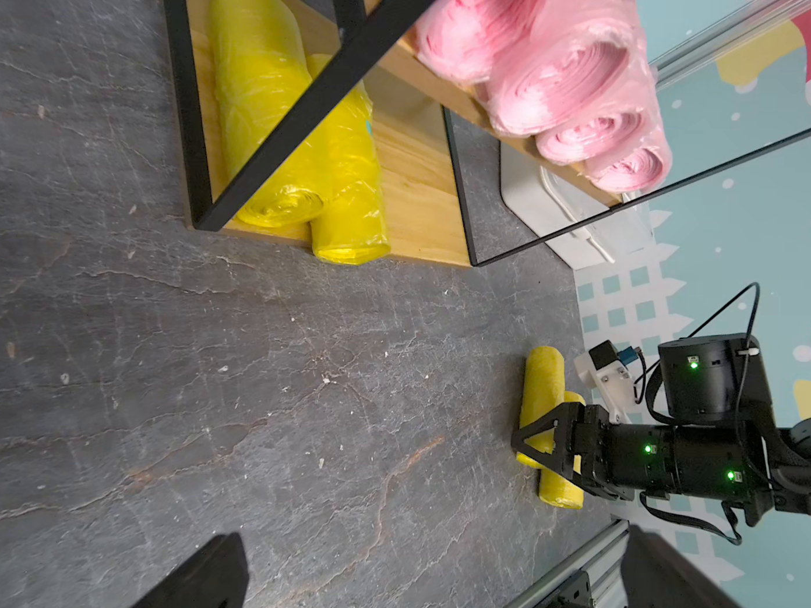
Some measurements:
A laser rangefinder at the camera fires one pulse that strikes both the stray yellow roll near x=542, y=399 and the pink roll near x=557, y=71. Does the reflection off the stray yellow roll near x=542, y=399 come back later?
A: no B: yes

B

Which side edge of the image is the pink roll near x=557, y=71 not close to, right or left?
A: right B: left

B

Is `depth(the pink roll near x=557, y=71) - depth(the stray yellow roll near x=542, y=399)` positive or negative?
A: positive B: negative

B

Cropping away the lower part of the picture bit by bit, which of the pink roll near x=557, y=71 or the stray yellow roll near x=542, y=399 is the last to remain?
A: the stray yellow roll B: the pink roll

B

